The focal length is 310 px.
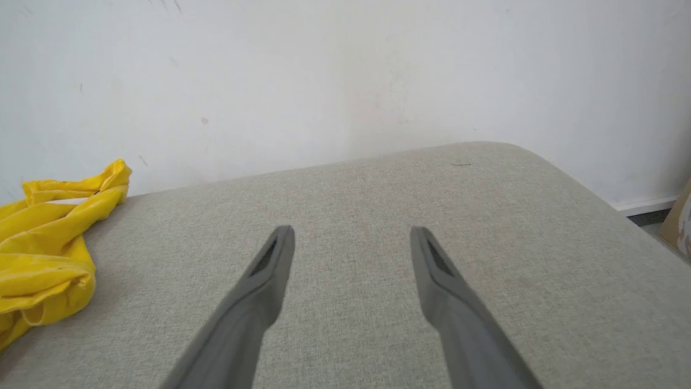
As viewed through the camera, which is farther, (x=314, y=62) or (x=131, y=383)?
(x=314, y=62)

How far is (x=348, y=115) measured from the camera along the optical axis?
0.47 meters

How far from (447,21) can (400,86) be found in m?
0.10

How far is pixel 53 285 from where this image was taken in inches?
7.46

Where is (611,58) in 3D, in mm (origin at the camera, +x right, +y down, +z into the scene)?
(411, -211, 446)

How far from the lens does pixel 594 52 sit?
0.44 meters

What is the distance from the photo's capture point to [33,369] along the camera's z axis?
0.18 m

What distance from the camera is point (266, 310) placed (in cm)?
8.0

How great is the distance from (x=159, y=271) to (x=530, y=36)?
0.53 meters

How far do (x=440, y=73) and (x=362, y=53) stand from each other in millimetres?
119

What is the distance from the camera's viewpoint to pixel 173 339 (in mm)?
186

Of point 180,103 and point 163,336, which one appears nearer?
point 163,336

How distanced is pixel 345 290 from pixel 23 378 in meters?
0.20

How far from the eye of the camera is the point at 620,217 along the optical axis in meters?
0.25

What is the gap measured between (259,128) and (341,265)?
1.050 ft

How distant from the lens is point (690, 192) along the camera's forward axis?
537 millimetres

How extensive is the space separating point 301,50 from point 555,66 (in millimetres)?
381

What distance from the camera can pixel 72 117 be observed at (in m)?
0.44

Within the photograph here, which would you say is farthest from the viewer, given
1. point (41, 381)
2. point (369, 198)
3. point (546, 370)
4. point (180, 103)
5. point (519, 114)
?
point (519, 114)

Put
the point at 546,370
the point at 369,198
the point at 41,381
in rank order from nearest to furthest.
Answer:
1. the point at 546,370
2. the point at 41,381
3. the point at 369,198

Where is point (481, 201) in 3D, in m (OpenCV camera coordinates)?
(0.122, 0.007, 0.271)

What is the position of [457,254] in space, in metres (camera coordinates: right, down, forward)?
(0.081, 0.044, 0.219)

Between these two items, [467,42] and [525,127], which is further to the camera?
[525,127]
